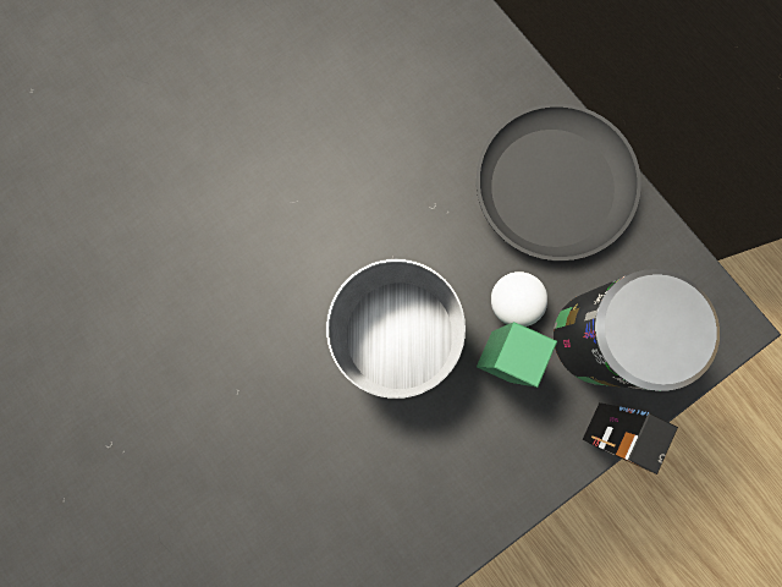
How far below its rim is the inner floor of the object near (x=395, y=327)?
around 9.0 centimeters
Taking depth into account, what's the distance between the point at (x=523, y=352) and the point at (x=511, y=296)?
around 7.3 centimeters
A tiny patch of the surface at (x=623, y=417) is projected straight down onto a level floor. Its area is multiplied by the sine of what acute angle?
around 0°
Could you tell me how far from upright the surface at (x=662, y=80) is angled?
around 0°
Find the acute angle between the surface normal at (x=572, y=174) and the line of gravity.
around 0°
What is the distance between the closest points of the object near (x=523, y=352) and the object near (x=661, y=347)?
around 2.2 centimeters
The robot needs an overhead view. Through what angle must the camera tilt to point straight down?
around 8°
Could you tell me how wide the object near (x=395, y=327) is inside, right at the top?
around 8.7 centimeters
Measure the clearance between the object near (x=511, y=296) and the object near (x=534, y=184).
around 1.5 centimeters
